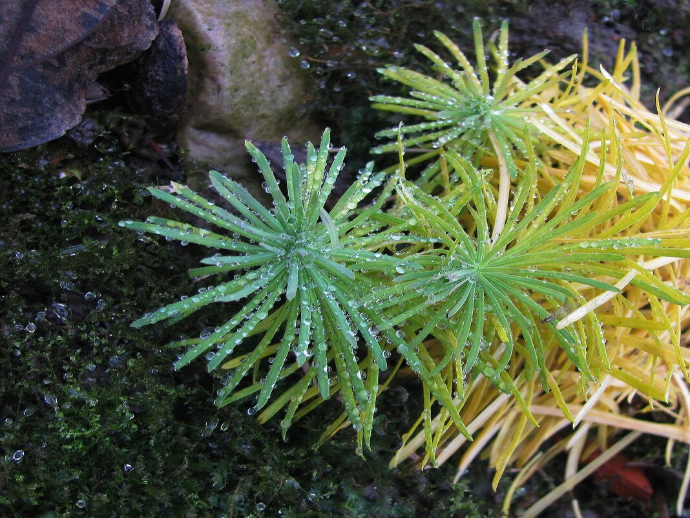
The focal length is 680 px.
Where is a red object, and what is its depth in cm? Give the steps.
Pixel: (625, 478)
Endpoints: (590, 457), (651, 496)
Size in the image = sqrt((651 - 590)^2 + (496 - 457)^2) = 72 px
Actual size ≈ 2.2 cm
Depth = focal length * actual size / size in the image = 680 * 2.2 / 72 = 20.8 cm
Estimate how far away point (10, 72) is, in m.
0.15
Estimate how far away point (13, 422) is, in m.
0.16
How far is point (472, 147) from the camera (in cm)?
17.1
